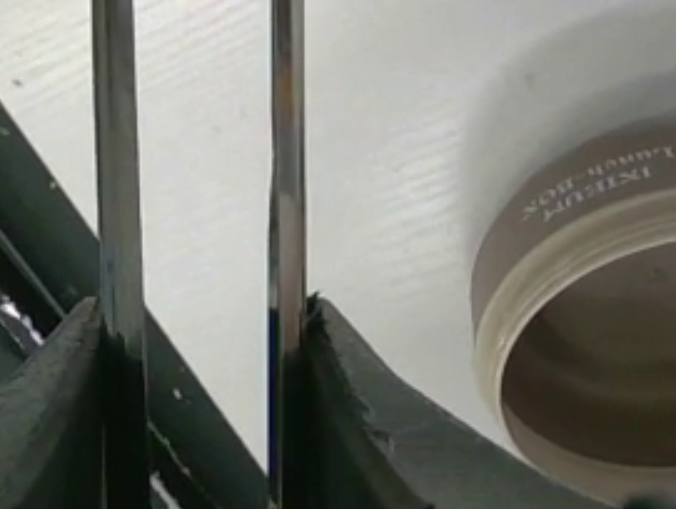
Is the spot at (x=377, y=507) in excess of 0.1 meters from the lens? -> No.
